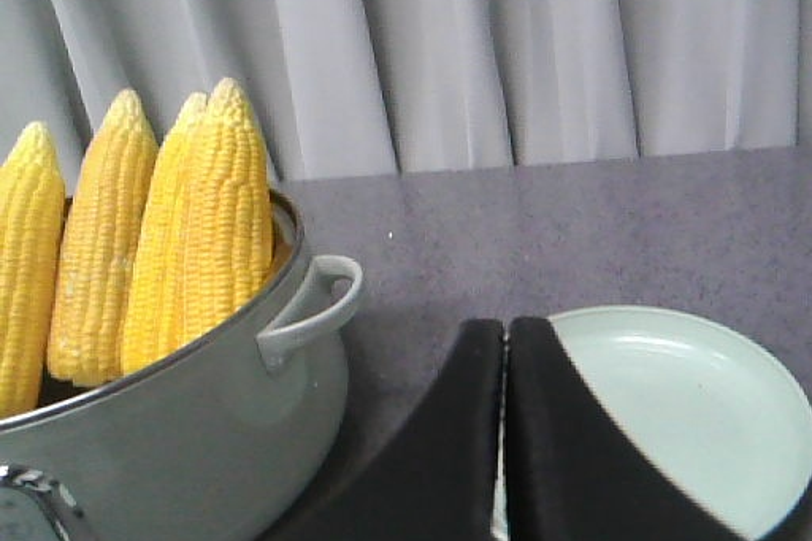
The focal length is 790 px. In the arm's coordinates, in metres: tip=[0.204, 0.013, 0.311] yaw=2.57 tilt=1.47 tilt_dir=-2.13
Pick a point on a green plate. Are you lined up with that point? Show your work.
Green plate: pixel (698, 413)
Going straight down, the gripper lands: below the picture
Gap right in the picture ~ 0.078 m
Gap up in the picture ~ 0.244 m
Picture right, in the arm's axes = (cos(yaw), sin(yaw)) = (cos(2.57), sin(2.57)) = (-0.841, 0.541)
Picture up, in the arm's axes = (-sin(yaw), cos(yaw)) = (-0.541, -0.841)
Move = gap right * picture right + gap up * picture up = 0.078 * (-0.841, 0.541) + 0.244 * (-0.541, -0.841) = (-0.198, -0.163) m
Target = tip + move = (0.204, 0.013) + (-0.198, -0.163) = (0.006, -0.150) m
Distance to move = sqrt((-0.198)**2 + (-0.163)**2) = 0.256 m
Lined up (within 0.02 m)? 0.256 >= 0.02, so no
